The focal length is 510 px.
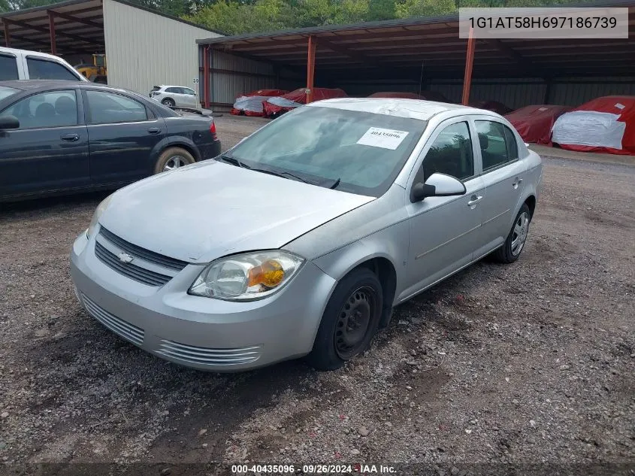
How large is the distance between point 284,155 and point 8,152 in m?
3.32

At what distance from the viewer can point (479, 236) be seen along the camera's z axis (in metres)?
4.27

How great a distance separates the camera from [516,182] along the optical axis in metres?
4.78

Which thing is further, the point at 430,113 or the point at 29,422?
the point at 430,113

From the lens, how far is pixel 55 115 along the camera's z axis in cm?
578

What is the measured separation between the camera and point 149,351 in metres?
2.64

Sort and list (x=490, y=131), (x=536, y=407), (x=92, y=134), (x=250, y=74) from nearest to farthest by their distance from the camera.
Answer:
(x=536, y=407) → (x=490, y=131) → (x=92, y=134) → (x=250, y=74)

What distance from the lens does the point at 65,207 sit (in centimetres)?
630

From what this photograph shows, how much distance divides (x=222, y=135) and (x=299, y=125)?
39.4ft

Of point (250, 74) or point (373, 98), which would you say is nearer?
point (373, 98)

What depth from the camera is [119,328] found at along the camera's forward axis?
275 cm

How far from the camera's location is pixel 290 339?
267 centimetres

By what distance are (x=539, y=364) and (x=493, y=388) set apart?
518mm

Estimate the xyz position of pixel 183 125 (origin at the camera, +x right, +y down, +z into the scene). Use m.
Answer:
(-1.83, -1.54, 6.89)

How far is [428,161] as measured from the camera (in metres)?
3.60

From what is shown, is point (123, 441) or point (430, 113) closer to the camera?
point (123, 441)

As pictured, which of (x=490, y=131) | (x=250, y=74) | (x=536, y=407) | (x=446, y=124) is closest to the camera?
(x=536, y=407)

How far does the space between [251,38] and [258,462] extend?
22716mm

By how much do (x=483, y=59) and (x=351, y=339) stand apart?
2284 cm

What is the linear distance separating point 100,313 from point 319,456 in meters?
1.46

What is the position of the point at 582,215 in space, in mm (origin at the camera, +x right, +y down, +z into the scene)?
(4014, -342, 7668)

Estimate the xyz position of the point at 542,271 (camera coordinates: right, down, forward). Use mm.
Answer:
(2290, 344, 5133)

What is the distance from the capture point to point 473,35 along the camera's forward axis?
16375 millimetres
